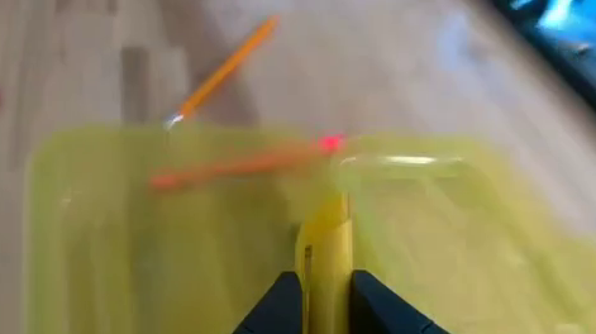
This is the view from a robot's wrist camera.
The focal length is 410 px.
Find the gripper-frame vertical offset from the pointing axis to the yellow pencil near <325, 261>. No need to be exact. Up 1 cm
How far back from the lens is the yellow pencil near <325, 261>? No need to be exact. 10 cm
